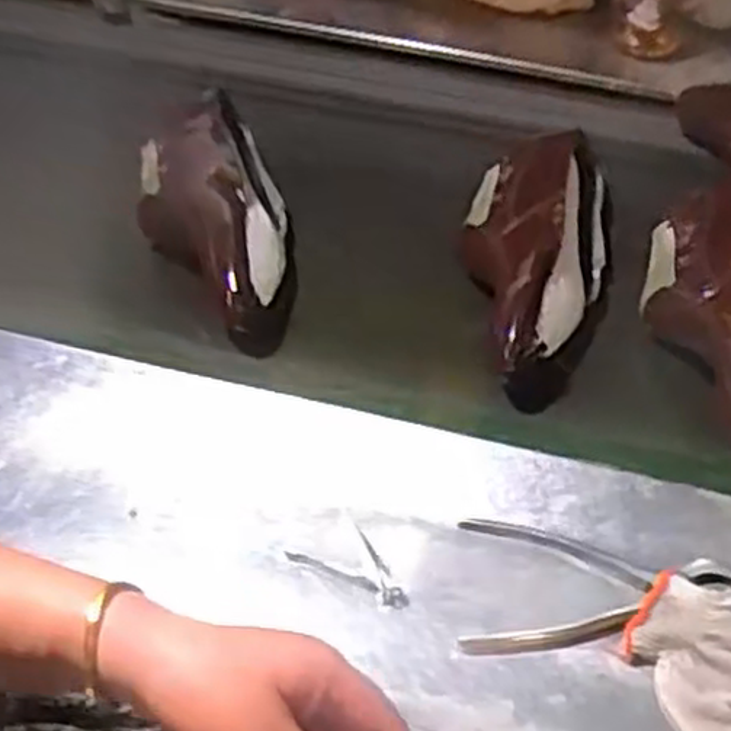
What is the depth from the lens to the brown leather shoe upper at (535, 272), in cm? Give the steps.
Opposite edges: (529, 140), (545, 409)
True span across the view: about 21.6 cm
Span in pixels = sqrt((545 - 529)^2 + (409 - 140)^2) = 269 px
Focal length: about 1050 px
Depth = focal length * true span / span in pixels = 1050 * 21.6 / 269 = 84.3 cm
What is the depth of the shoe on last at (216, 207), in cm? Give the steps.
Opposite edges: (151, 135), (280, 345)
True span across the view: about 20.2 cm
Span in pixels = sqrt((280 - 151)^2 + (345 - 135)^2) = 246 px
Depth = focal length * true span / span in pixels = 1050 * 20.2 / 246 = 86.2 cm
